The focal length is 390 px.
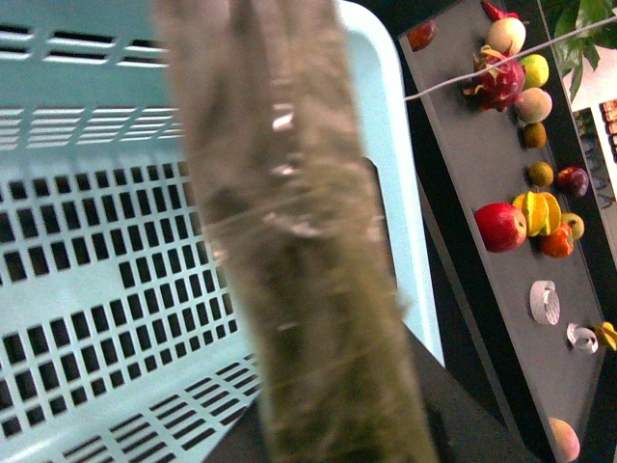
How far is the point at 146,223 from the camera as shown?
1.047 ft

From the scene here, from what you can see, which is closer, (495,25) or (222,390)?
(222,390)

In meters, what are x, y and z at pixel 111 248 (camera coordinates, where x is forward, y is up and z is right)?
(0.301, -0.009, -0.155)

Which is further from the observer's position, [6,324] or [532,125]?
[532,125]

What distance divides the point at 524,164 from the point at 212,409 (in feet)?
3.319

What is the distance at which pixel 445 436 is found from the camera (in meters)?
0.059

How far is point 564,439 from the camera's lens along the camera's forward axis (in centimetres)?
82.4

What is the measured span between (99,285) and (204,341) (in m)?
0.102

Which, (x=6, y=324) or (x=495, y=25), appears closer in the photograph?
(x=6, y=324)

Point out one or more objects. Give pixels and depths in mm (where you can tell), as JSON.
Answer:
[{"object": "slotted basket", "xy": [96, 290], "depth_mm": 292}, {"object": "handle", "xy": [289, 241]}]

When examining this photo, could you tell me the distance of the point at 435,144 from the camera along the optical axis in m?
0.583

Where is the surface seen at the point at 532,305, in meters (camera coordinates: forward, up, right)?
(0.905, -0.163, 0.531)

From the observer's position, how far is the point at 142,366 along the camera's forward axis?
0.309 meters

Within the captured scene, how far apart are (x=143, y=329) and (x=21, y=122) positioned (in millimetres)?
176

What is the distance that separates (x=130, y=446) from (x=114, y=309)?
0.327 feet

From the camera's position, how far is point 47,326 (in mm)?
270

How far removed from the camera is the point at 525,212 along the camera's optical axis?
877 millimetres

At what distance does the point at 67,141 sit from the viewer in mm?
268
